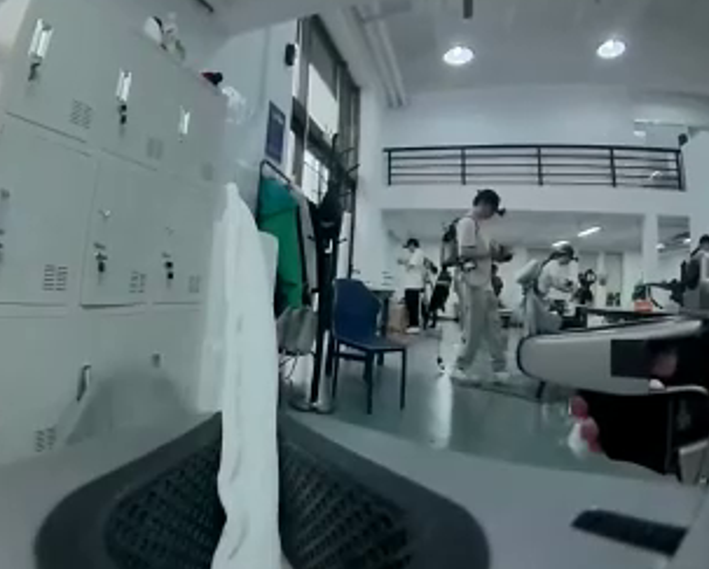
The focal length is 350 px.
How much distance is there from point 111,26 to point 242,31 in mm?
1519

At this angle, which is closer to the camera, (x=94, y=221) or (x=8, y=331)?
(x=8, y=331)

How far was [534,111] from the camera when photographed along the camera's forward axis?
661.9cm

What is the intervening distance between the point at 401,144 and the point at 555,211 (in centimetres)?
327.3

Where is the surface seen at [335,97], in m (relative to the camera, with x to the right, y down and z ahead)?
(-0.178, -2.912, 5.135)

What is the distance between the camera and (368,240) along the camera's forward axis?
6034mm

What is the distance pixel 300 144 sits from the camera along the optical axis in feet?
12.721

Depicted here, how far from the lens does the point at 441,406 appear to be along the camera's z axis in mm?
2652

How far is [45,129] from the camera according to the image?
590mm

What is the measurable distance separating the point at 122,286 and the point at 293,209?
4.823ft

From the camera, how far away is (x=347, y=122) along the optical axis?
5.682 m

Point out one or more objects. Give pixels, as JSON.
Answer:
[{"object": "cushion", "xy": [246, 417]}]

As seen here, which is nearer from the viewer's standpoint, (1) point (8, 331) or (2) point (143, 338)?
(1) point (8, 331)

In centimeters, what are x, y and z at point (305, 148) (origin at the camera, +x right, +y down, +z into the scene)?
(-53.3, -161.0, 399.5)

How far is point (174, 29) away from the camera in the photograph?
3.346ft

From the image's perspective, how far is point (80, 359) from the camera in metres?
0.790

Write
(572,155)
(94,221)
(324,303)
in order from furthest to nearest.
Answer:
(572,155) > (324,303) > (94,221)

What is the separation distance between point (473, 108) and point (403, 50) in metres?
1.917
